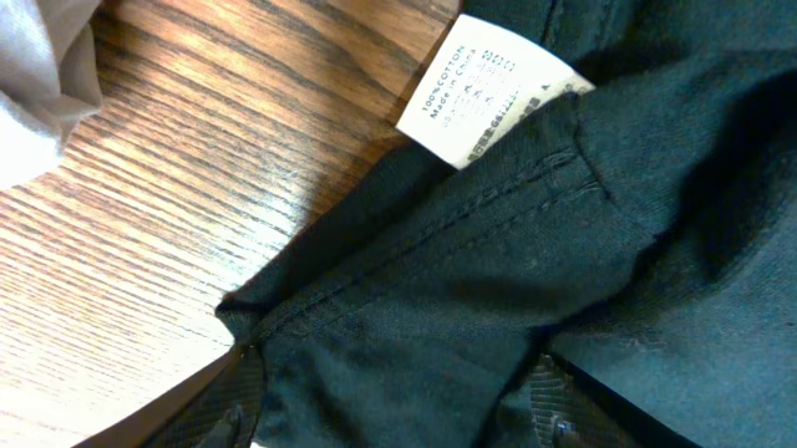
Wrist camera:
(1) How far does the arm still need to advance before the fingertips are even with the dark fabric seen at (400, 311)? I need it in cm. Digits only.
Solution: 1.5
